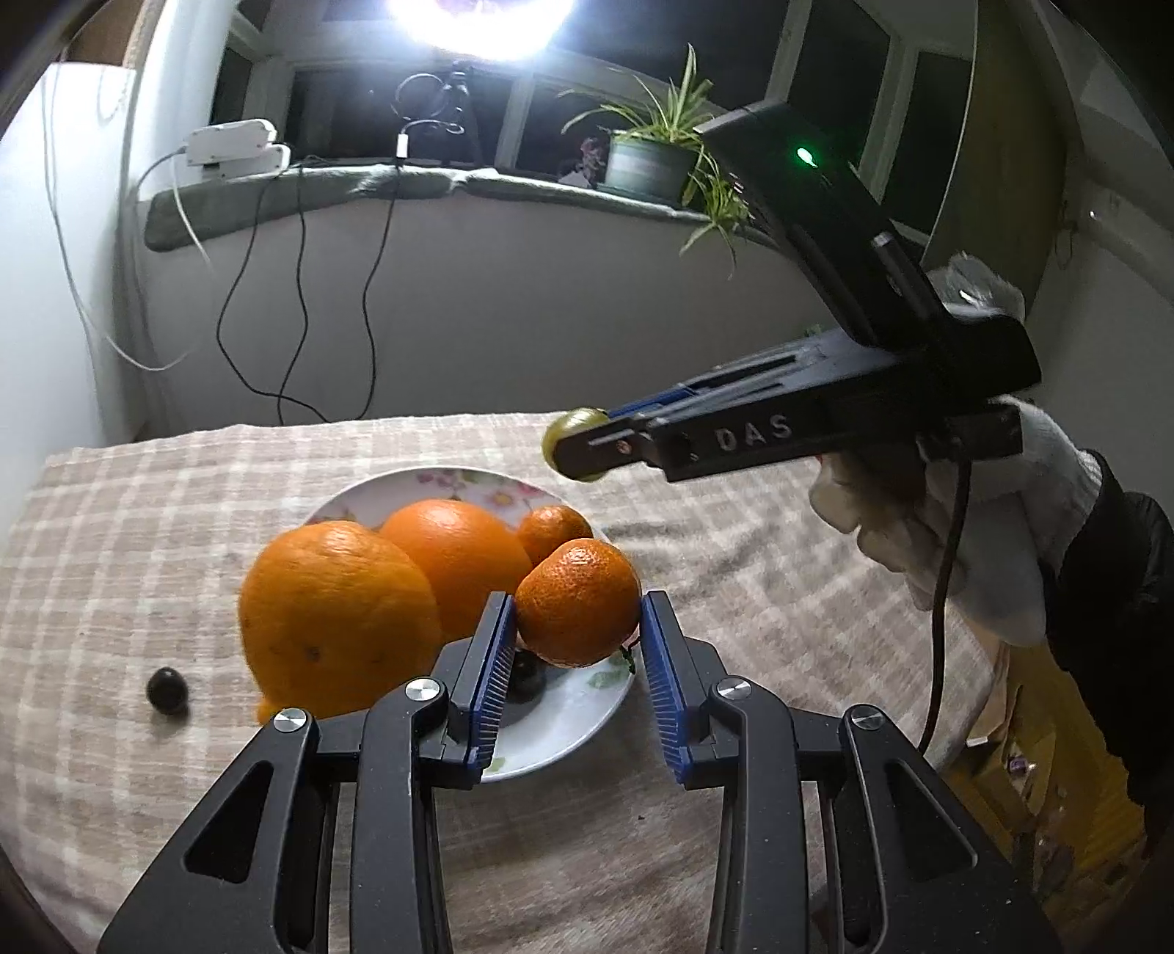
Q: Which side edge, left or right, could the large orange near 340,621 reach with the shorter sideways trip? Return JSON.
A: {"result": "left"}
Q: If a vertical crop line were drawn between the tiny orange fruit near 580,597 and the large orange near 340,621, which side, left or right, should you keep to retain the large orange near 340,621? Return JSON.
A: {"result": "left"}
